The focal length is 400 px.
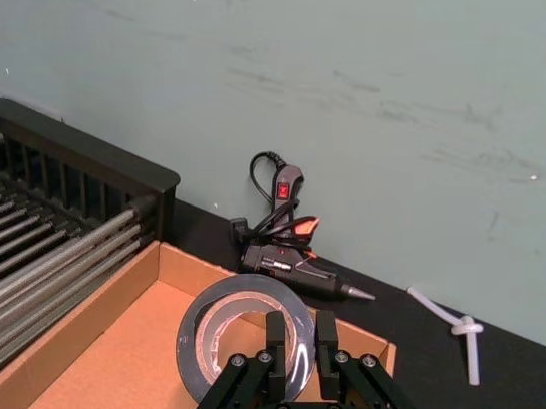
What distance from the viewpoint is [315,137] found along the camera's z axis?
358 millimetres

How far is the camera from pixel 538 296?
1.127 feet

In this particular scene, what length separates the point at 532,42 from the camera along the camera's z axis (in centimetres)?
26.6

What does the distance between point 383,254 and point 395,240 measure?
0.021m

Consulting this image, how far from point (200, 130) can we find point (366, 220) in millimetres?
189

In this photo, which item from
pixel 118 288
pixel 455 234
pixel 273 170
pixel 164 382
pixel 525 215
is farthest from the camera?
pixel 273 170

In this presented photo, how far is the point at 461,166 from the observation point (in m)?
0.320

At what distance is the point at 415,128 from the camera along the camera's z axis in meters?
0.321

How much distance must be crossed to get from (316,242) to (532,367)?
0.731ft

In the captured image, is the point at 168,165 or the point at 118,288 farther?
the point at 168,165

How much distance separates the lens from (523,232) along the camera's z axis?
324mm

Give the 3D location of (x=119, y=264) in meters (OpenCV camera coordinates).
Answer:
(-0.117, 0.046, 0.306)

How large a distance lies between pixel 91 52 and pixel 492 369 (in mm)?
492

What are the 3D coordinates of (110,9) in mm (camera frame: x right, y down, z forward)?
(-158, -191, 389)

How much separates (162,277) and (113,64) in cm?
23.2

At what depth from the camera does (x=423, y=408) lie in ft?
0.934

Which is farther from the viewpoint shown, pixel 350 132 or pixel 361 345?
pixel 350 132

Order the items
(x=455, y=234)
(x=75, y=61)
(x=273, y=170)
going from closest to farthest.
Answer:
(x=455, y=234) < (x=273, y=170) < (x=75, y=61)

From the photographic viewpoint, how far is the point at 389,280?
394 millimetres

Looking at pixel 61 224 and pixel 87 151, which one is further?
pixel 61 224

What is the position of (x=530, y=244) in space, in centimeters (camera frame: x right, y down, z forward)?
(21.9, 3.4, 32.6)

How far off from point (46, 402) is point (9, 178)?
0.238 m

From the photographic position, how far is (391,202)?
0.356m
